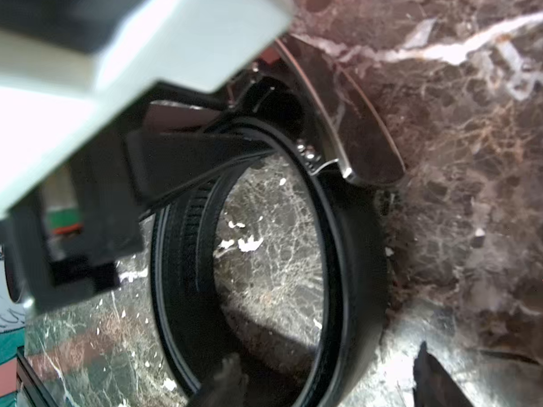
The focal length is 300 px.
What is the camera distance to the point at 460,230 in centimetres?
10.2

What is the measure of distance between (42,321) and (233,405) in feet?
1.756

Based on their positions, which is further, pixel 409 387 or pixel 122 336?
pixel 122 336

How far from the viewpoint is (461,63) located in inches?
3.95

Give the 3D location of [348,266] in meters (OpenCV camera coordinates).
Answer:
(0.028, 0.021, 0.106)

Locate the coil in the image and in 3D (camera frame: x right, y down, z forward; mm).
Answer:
(364, 272), at (35, 24, 109)

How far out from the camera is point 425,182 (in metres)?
0.111

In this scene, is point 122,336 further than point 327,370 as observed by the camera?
Yes

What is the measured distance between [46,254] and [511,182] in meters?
0.135

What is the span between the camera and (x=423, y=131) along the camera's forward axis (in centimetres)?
11.1

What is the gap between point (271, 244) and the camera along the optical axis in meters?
0.170

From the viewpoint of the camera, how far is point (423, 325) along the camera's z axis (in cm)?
11.2

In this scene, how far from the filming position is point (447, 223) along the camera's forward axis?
0.105 meters

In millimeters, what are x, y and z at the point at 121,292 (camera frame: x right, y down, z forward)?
(-135, 77, 314)

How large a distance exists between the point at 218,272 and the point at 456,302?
0.143 meters

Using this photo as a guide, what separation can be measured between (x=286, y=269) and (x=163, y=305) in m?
0.071

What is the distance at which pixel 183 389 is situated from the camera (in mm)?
166

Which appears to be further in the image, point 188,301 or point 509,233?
point 188,301
